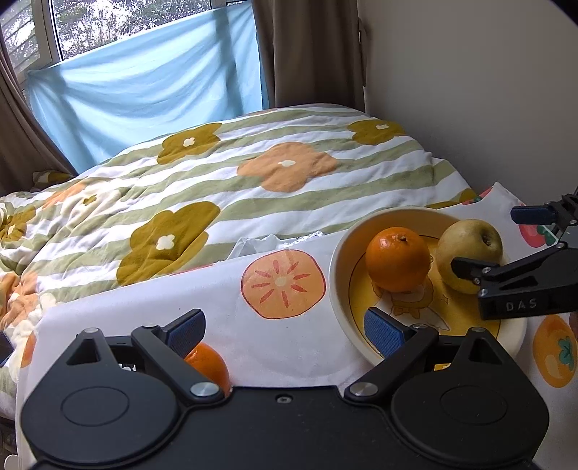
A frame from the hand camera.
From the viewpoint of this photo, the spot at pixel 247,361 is 21 centimeters away.
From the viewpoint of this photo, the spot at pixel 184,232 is 62 centimeters away.
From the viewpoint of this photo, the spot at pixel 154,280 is 29 centimeters away.
